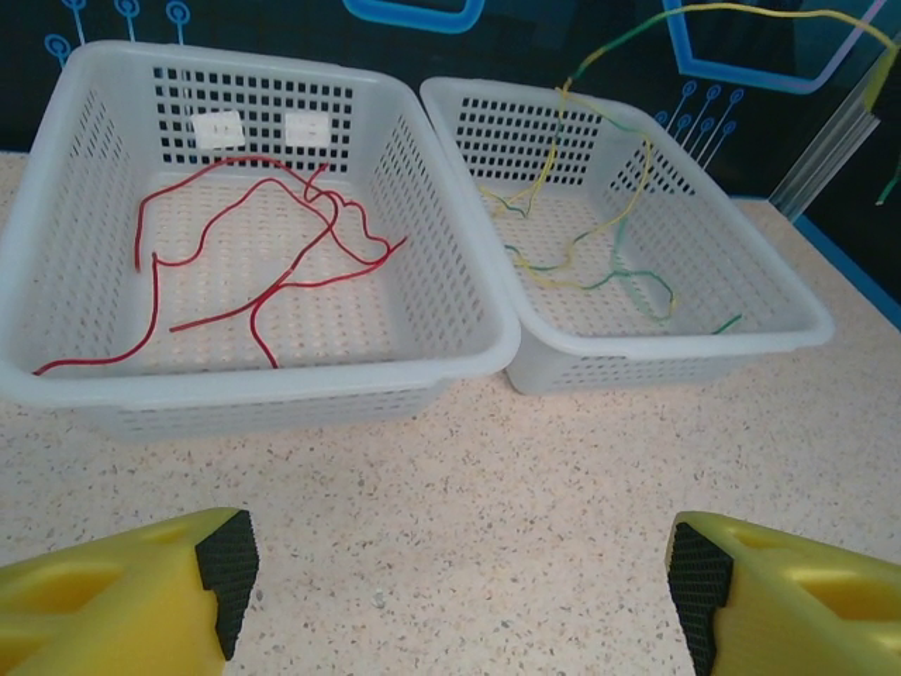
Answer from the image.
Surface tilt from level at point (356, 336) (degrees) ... 1
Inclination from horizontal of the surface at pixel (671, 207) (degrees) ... 76
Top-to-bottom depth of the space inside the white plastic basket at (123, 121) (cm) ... 10.1
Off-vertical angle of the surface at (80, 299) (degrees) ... 13
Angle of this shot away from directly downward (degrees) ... 44
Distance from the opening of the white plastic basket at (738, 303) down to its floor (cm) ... 9.9
